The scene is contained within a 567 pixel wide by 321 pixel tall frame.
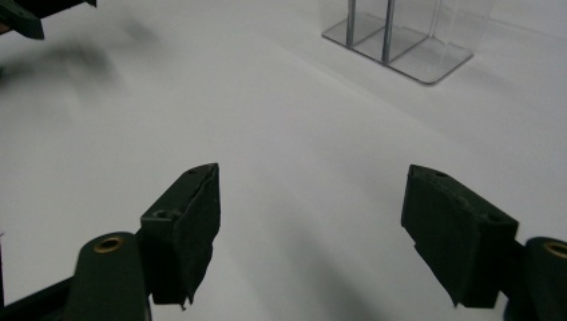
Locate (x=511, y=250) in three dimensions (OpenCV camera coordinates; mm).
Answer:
(52, 20, 65)

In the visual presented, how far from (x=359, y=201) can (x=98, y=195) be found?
0.189m

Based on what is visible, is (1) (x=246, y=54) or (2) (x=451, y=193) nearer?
(2) (x=451, y=193)

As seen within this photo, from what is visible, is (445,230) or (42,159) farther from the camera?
(42,159)

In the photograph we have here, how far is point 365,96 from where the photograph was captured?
22.3 cm

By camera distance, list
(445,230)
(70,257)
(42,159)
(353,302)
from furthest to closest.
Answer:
(42,159) → (70,257) → (353,302) → (445,230)

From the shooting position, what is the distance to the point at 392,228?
0.511ft

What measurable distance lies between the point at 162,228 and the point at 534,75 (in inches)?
10.19

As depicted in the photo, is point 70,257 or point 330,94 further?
point 330,94

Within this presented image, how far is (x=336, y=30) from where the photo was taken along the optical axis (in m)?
0.289

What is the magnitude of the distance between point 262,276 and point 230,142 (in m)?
0.105

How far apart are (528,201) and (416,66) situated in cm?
12.2

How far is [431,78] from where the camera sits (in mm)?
216

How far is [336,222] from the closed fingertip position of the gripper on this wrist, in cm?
6.3

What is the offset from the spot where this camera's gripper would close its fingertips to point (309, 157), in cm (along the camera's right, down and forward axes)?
(0.9, -0.9, 8.5)

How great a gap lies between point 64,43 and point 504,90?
0.523 m

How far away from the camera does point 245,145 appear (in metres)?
0.217

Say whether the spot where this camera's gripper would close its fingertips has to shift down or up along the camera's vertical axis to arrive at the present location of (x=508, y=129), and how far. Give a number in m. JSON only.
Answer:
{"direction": "up", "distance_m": 0.026}

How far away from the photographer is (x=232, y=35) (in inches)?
13.05

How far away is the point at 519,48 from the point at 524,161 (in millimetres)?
116

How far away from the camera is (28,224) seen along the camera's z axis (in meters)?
0.213

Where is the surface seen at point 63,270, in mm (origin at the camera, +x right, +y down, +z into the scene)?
(-138, 69, 181)

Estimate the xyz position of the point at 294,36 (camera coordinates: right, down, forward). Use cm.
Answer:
(1.2, -12.9, 30.1)

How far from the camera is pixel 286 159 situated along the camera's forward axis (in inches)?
7.86

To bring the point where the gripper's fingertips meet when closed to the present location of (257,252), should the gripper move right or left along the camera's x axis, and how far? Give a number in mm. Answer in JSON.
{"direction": "left", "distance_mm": 23}

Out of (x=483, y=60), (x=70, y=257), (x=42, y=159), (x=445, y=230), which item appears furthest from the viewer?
(x=42, y=159)

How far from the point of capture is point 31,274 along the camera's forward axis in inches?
7.29
